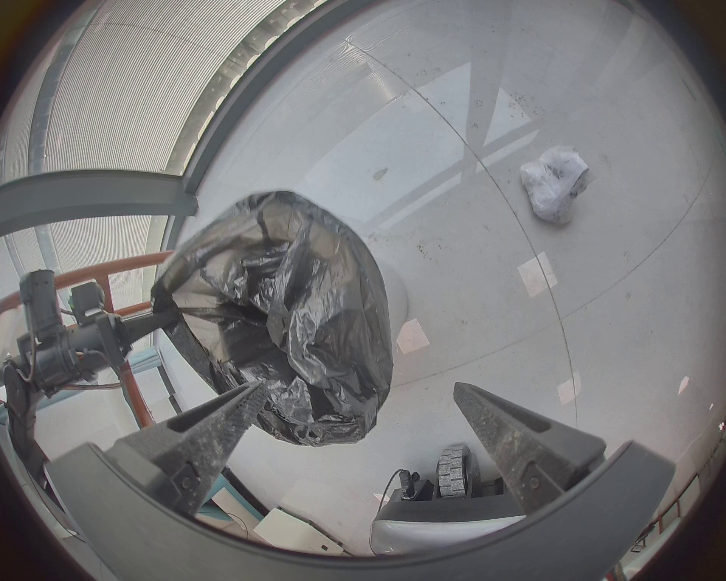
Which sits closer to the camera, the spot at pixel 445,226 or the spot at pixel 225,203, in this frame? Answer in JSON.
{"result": "spot at pixel 445,226"}
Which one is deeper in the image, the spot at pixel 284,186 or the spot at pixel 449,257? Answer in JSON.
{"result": "spot at pixel 284,186"}
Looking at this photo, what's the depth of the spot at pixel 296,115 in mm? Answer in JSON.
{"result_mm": 381}
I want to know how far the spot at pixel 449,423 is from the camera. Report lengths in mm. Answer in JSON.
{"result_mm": 365}
